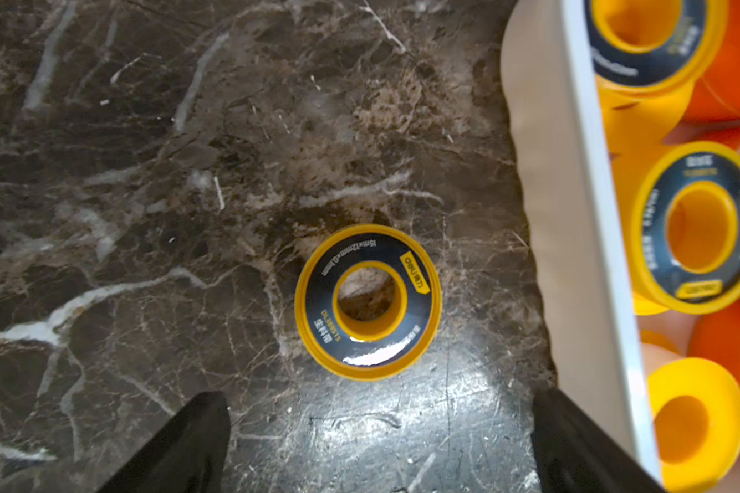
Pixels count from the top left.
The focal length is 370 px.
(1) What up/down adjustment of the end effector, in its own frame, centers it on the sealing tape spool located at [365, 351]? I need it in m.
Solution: 0.03 down
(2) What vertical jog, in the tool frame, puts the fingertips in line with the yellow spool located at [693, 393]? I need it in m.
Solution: 0.04 down
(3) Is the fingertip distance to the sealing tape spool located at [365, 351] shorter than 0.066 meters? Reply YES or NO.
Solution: YES
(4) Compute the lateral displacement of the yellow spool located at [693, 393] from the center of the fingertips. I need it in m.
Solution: 0.13 right
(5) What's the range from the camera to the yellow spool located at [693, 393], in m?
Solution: 0.15
